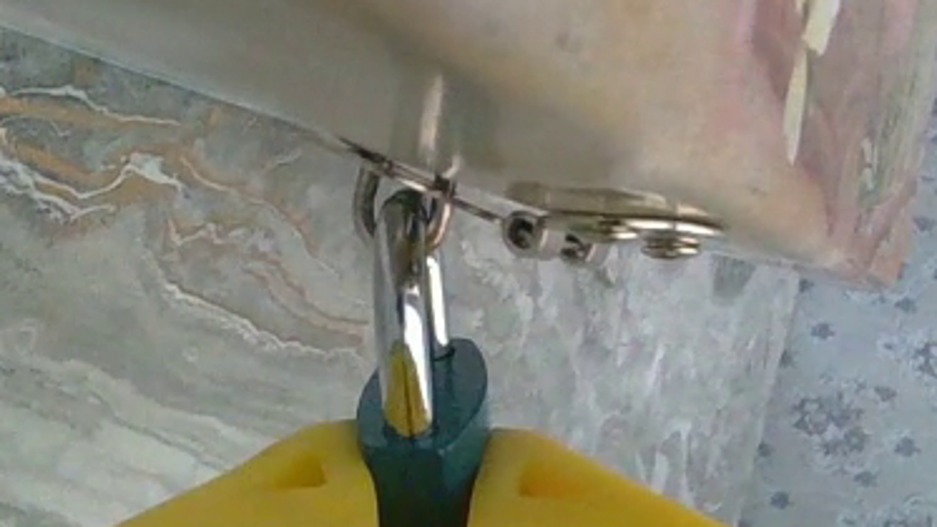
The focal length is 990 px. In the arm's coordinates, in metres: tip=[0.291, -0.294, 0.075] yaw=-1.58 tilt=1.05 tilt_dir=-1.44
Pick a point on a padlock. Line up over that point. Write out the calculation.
Padlock: at (423, 415)
Going straight down, the gripper lands at: (17, 326)
Error right in the picture ≈ -0.006 m (measured in the arm's xy plane; from this camera angle, the point appears right of the landing spot)
Error up in the picture ≈ 0.013 m (measured in the arm's xy plane; from this camera angle, the point appears below the landing spot)
Picture right, in the arm's axes = (cos(yaw), sin(yaw)) = (cos(-1.58), sin(-1.58)) = (-0.009, -1.000)
Picture up, in the arm's axes = (-sin(yaw), cos(yaw)) = (1.000, -0.009)
Move = error right × picture right + error up × picture up = -0.006 × (-0.009, -1.000) + 0.013 × (1.000, -0.009) = (0.013, 0.006) m
New position = tip + move = (0.291, -0.294) + (0.013, 0.006) = (0.304, -0.288) m
Length of the move = √(0.013² + 0.006²) = 0.014 m
Lined up before the move (within 0.02 m)? 0.014 < 0.02, so yes
